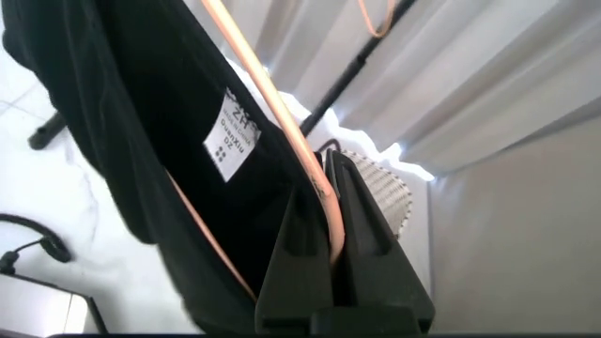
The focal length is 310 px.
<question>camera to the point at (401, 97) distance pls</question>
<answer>Close to 127 cm.</answer>
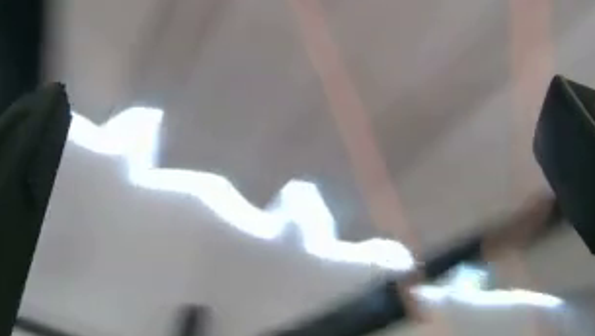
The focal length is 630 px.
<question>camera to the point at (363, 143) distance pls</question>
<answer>Close to 111 cm.</answer>
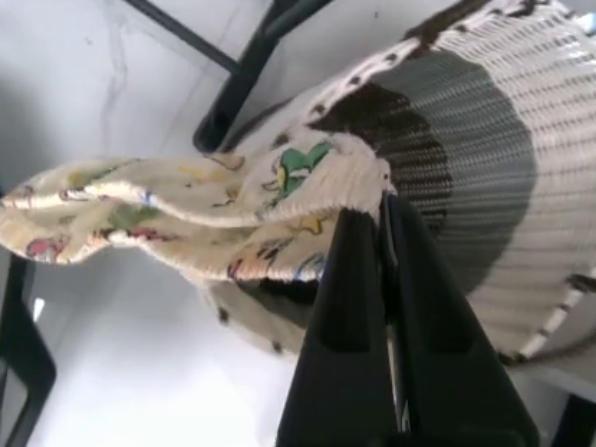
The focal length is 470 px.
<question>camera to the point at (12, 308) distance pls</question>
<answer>Close to 46 cm.</answer>
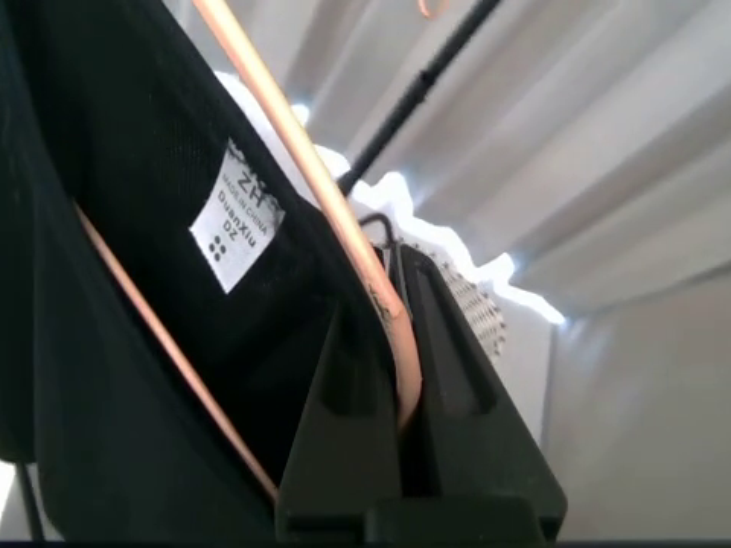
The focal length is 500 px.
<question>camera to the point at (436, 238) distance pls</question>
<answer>Close to 148 cm.</answer>
